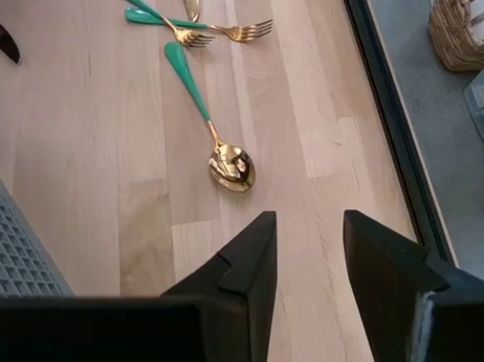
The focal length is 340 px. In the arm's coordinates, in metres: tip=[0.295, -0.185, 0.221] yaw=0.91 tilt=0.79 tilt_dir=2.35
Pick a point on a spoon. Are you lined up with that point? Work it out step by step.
Spoon: pixel (229, 168)
Spot straight below the gripper: (253, 291)
Offset right in the picture ≈ -0.028 m
Offset up in the picture ≈ 0.110 m
Picture right, in the arm's axes = (cos(yaw), sin(yaw)) = (cos(0.91), sin(0.91)) = (0.614, 0.790)
Picture up, in the arm's axes = (-sin(yaw), cos(yaw)) = (-0.790, 0.614)
Move = offset right · picture right + offset up · picture up = -0.028 · (0.614, 0.790) + 0.110 · (-0.790, 0.614) = (-0.104, 0.045) m
New position = tip + move = (0.295, -0.185) + (-0.104, 0.045) = (0.191, -0.140) m
Length of the move = √((-0.104)² + 0.045²) = 0.113 m
Lined up (within 0.02 m)? 0.113 ≥ 0.02, so no
